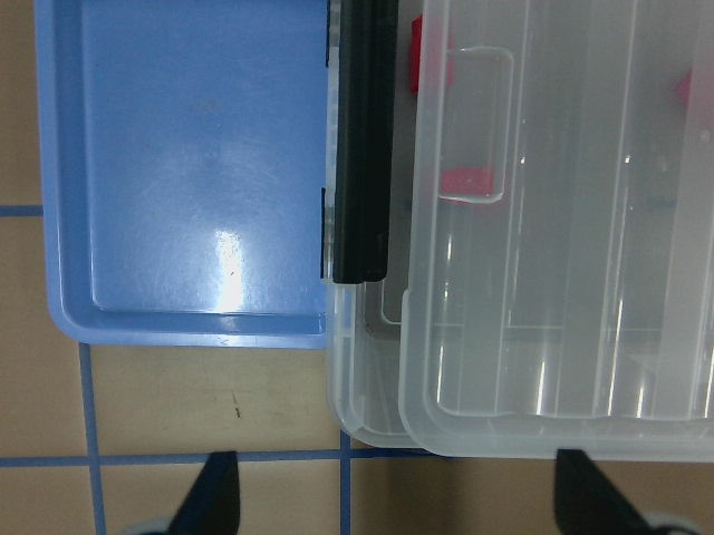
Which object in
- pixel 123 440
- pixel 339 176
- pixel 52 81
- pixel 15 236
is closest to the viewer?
pixel 339 176

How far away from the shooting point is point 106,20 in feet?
1.412

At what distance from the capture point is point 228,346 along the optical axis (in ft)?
1.480

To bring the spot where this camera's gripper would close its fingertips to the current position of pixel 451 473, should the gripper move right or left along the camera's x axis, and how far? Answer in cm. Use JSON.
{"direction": "right", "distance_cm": 7.6}

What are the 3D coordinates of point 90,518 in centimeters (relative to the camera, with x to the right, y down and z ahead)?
(-26.1, 24.3, 49.6)

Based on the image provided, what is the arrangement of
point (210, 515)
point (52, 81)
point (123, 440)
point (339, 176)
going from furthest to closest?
point (123, 440) > point (52, 81) > point (339, 176) > point (210, 515)

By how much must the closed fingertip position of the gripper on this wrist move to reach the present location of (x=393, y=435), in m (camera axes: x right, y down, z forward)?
(0.007, 0.043, 0.151)

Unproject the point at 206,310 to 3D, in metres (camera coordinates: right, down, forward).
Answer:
(-0.141, 0.039, 0.469)

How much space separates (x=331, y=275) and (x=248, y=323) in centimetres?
19.5

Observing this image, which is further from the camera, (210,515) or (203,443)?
(203,443)

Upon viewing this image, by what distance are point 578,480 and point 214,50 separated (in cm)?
42.8

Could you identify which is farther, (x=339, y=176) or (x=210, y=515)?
(x=339, y=176)

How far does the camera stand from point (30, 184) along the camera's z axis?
1.469 feet

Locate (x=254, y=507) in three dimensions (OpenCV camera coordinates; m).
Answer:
(-0.104, 0.234, 0.501)

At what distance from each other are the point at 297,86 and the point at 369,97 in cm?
18.1

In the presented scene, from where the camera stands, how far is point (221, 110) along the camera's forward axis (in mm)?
445

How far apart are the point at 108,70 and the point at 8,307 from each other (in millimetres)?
229

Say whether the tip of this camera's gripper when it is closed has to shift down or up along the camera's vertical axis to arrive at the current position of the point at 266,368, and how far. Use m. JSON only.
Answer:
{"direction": "down", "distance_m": 0.036}

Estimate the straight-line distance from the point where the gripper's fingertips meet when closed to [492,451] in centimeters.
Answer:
17.2

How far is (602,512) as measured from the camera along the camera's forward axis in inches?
4.59

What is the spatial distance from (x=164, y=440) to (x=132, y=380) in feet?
0.215

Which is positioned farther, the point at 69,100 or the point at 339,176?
the point at 69,100

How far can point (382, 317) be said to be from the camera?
1.564 feet

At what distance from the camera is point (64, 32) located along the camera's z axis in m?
0.421

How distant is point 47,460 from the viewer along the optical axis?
486mm

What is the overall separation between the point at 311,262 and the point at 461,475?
255 mm

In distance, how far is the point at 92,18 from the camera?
43.0 cm
